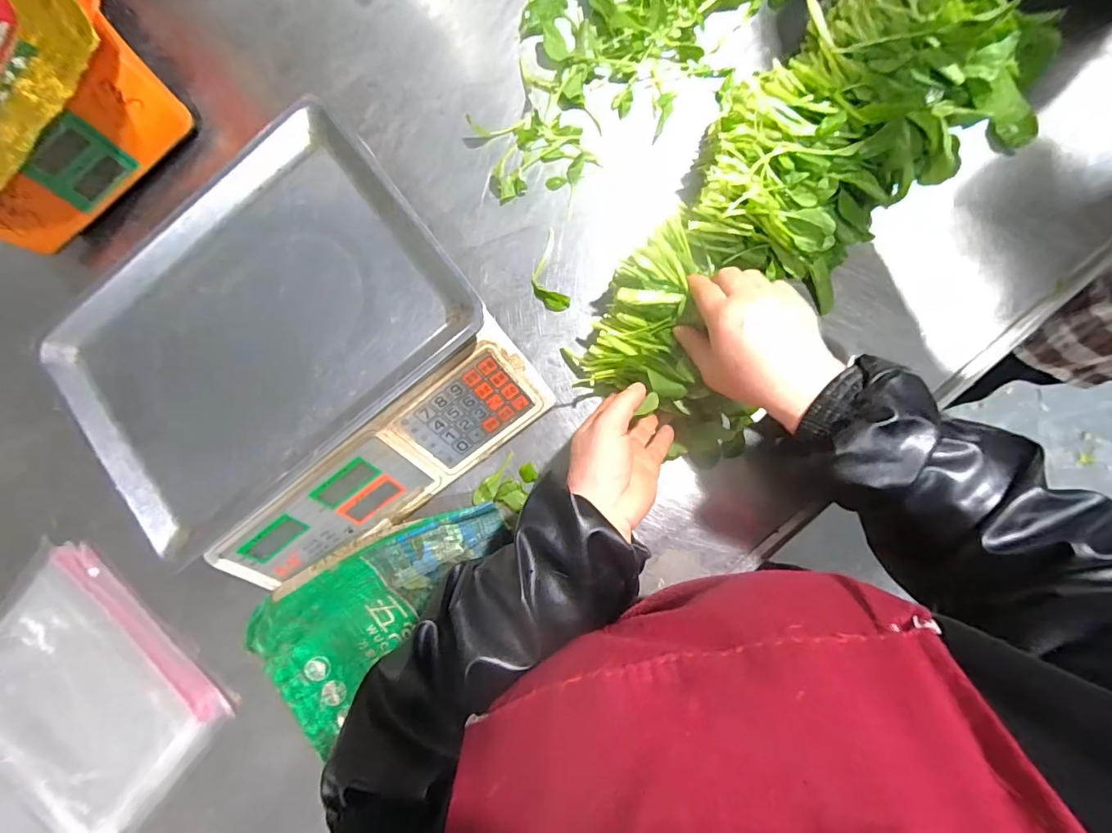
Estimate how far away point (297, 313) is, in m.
0.371
